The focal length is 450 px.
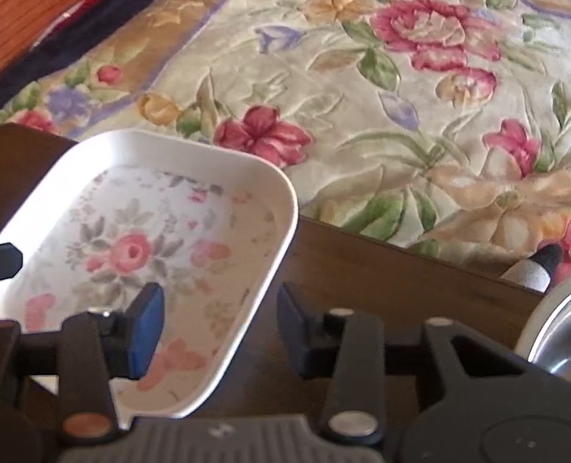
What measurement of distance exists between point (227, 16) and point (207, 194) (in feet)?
2.32

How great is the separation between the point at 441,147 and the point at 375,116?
112 mm

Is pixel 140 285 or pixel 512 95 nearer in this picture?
pixel 140 285

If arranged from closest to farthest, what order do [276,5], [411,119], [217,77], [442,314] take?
[442,314]
[411,119]
[217,77]
[276,5]

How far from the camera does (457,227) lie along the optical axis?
1.756 ft

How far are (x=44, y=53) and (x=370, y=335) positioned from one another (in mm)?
858

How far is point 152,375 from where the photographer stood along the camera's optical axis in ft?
0.61

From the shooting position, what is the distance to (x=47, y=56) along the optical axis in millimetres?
711

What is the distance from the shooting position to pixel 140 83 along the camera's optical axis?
704mm

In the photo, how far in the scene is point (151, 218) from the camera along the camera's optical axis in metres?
0.23

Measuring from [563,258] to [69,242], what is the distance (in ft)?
1.72

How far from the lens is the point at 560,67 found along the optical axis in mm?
712

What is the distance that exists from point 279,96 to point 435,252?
35.2cm

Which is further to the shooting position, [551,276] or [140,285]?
[551,276]

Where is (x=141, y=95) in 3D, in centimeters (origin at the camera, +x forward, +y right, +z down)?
(69.0, -23.3, -22.2)

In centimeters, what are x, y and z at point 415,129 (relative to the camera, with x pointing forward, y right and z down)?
(63.9, 19.5, -14.6)

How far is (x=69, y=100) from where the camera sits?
65.4cm

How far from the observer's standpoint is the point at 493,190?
565 millimetres

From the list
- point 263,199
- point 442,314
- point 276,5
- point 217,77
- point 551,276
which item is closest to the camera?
point 442,314

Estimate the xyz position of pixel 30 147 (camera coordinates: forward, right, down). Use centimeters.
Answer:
(28.5, -18.3, -5.8)

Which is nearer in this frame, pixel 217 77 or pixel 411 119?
pixel 411 119

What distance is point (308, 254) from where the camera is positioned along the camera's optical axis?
22.0 centimetres

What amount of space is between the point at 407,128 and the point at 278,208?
1.586 ft
